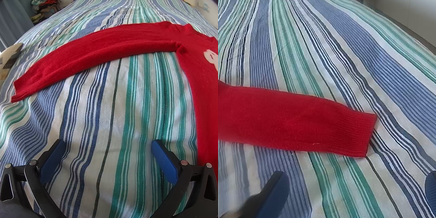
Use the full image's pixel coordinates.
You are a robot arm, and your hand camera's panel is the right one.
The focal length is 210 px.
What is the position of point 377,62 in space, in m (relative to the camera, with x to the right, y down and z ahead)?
(0.092, -0.086, 0.372)

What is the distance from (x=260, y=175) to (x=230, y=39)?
0.486 m

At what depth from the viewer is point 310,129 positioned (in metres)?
0.277

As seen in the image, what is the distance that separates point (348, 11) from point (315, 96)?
0.331m

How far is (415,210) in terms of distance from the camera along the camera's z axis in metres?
0.165

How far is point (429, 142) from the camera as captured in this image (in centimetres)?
22.1

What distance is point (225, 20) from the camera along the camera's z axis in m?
0.804

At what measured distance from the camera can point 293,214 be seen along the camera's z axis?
7.55 inches

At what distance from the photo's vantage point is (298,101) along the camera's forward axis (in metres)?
0.317

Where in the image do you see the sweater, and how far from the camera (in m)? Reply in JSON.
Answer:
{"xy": [251, 119], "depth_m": 0.304}

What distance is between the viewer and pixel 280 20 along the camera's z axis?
1.960 ft

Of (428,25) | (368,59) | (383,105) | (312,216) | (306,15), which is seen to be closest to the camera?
(312,216)

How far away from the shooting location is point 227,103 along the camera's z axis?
1.112ft

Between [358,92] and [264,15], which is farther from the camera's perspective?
[264,15]

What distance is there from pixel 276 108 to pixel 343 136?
0.380ft

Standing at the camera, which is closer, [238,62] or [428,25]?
[238,62]

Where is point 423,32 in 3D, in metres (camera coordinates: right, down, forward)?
(0.681, -0.568, 1.328)

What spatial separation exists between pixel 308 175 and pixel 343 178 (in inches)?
1.61
